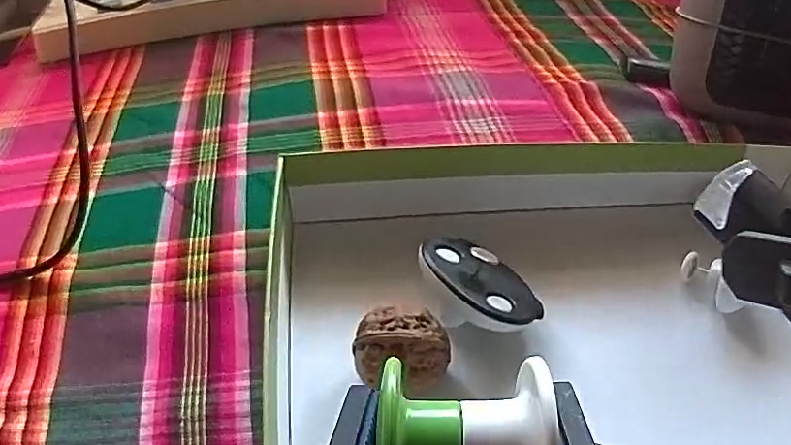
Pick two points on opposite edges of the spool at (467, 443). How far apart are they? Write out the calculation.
True span ≈ 3.1 cm
Opposite edges: (376, 443), (558, 443)
Span in the image = 558 − 376 = 182 px
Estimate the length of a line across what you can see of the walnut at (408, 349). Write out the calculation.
True span ≈ 3.0 cm
Opposite edges: (355, 337), (450, 359)
Span in the image = √((450 − 355)² + (359 − 337)²) = 98 px
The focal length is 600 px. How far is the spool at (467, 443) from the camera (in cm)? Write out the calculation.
Distance from the camera = focal length × true span / span in the image = 600 × 3.1 / 182 = 10.2 cm
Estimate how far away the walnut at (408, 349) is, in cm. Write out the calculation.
Distance from the camera = focal length × true span / span in the image = 600 × 3.0 / 98 = 18.4 cm
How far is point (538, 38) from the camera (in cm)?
38.2
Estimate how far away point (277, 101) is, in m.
0.301
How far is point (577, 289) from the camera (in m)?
0.224
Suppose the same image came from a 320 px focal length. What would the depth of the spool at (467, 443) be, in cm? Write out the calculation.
Distance from the camera = focal length × true span / span in the image = 320 × 3.1 / 182 = 5.5 cm
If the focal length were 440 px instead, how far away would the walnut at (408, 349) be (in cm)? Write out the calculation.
Distance from the camera = focal length × true span / span in the image = 440 × 3.0 / 98 = 13.5 cm
